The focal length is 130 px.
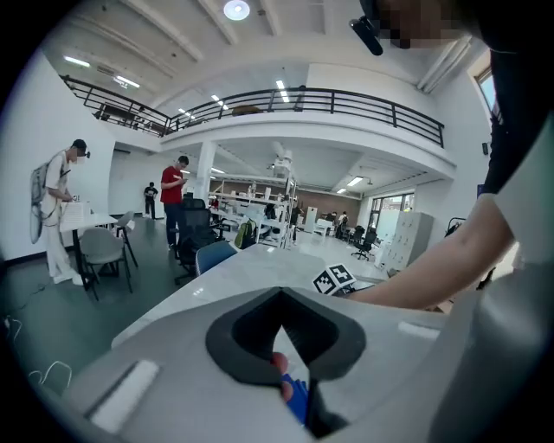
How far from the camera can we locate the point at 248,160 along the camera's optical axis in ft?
14.289

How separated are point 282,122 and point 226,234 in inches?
95.94

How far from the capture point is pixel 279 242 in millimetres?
2348

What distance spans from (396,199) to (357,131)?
3.082m

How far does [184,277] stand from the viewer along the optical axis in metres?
1.321

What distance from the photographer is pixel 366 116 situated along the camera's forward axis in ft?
5.537

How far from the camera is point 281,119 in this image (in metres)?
1.866

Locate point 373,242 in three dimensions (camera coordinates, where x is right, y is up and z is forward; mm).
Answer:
(3185, -641, 3856)

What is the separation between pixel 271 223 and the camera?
7.902ft

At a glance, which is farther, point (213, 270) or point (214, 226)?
point (214, 226)

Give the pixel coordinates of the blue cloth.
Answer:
(298, 398)

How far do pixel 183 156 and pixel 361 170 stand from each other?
402.2cm

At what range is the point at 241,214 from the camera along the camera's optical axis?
8.185 feet

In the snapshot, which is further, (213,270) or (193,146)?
(193,146)

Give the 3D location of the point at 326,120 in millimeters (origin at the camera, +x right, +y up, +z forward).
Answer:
(751, 1638, 1691)

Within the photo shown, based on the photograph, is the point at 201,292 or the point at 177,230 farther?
the point at 177,230

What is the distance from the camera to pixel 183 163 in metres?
1.728

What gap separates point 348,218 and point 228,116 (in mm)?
5172
